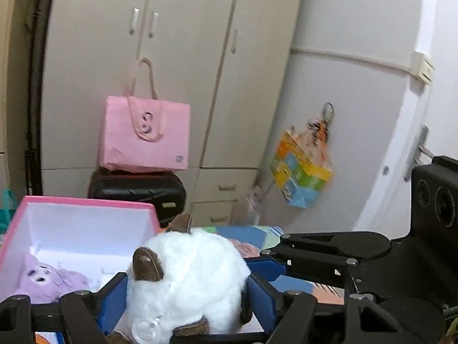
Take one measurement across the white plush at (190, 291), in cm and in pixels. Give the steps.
Physical size ≈ 5.6 cm
Edge pixels: (128, 282), (240, 299)
Size in the image = √((240 − 128)² + (299 − 282)²) = 113 px
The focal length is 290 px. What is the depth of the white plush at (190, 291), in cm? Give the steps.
Depth = focal length × physical size ÷ size in the image = 290 × 5.6 ÷ 113 = 14.4 cm
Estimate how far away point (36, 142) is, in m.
1.00
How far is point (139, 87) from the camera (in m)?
1.00
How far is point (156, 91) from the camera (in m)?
1.03
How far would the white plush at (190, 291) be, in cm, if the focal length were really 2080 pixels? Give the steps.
Depth = focal length × physical size ÷ size in the image = 2080 × 5.6 ÷ 113 = 103.1 cm
